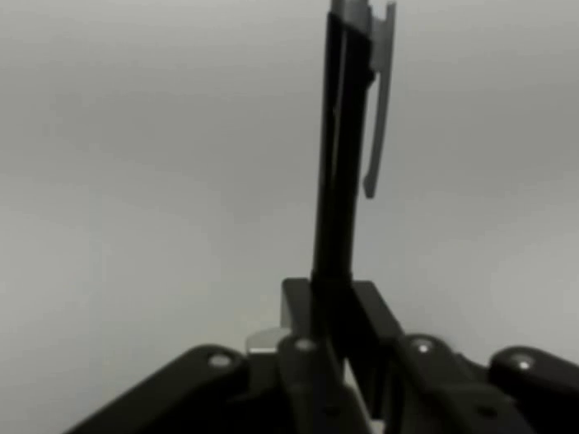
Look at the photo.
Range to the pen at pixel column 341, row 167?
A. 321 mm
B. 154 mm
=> B.
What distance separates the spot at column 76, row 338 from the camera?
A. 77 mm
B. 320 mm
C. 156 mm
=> B.
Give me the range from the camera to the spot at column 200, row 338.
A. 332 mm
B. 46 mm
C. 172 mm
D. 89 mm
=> A.
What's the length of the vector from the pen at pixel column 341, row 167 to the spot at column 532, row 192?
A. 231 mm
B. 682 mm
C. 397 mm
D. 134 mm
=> A.
